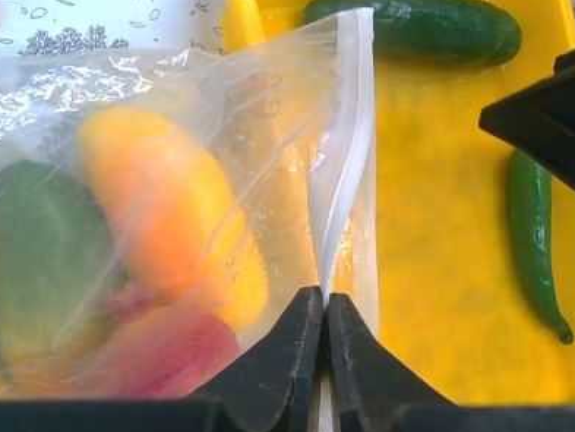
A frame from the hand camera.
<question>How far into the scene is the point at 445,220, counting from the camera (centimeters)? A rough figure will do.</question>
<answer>about 40 cm</answer>
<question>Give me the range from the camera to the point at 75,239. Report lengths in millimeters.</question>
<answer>about 264 mm</answer>
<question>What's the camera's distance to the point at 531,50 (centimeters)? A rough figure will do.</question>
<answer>about 41 cm</answer>
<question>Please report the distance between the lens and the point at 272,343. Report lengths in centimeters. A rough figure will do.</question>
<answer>about 10 cm</answer>
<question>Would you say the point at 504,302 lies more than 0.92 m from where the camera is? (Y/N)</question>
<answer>N</answer>
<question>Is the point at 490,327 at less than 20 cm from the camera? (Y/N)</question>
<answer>N</answer>
